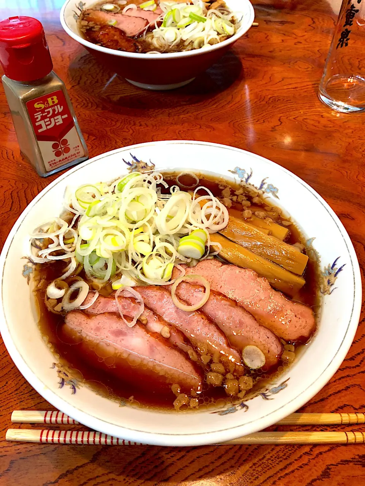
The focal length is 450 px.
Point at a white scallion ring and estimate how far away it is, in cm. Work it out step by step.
Location: (191, 281)
Edges: (175, 305), (206, 279)
Size in the image = √((206 − 175)² + (305 − 279)²) = 40 px
Real size ≈ 2.4 cm
Distance = focal length × real size ÷ size in the image = 450 × 2.4 ÷ 40 = 27.0 cm
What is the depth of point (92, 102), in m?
0.434
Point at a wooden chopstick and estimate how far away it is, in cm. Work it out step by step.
Location: (64, 437)
Edges: (5, 434), (142, 444)
Size in the image = √((142 − 5)² + (444 − 434)²) = 137 px
Real size ≈ 7.3 cm
Distance = focal length × real size ÷ size in the image = 450 × 7.3 ÷ 137 = 24.0 cm
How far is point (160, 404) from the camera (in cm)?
24.1
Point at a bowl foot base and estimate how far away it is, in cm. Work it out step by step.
Location: (159, 86)
Edges: (126, 81), (194, 78)
Size in the image = √((194 − 126)² + (81 − 78)²) = 68 px
Real size ≈ 6.7 cm
Distance = focal length × real size ÷ size in the image = 450 × 6.7 ÷ 68 = 44.3 cm
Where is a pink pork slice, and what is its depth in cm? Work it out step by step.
Location: (137, 348)
Edges: (67, 312), (201, 382)
Size in the image = √((201 − 67)² + (382 − 312)²) = 151 px
Real size ≈ 8.7 cm
Distance = focal length × real size ÷ size in the image = 450 × 8.7 ÷ 151 = 25.9 cm
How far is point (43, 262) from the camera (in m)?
0.287
